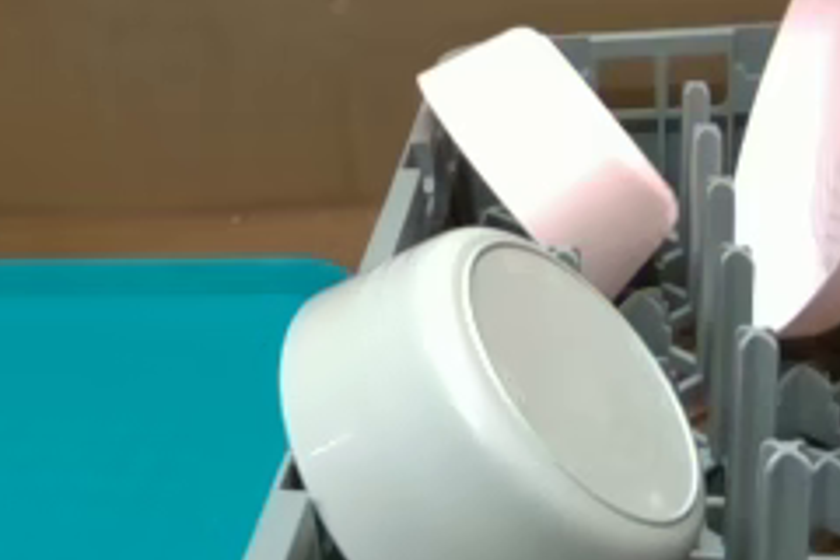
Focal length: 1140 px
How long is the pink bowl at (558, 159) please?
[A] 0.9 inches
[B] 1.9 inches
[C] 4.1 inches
C
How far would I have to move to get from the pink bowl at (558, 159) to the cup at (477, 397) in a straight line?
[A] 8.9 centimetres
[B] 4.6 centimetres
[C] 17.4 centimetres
C
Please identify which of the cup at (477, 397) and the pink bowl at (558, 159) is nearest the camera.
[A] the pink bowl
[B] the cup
B
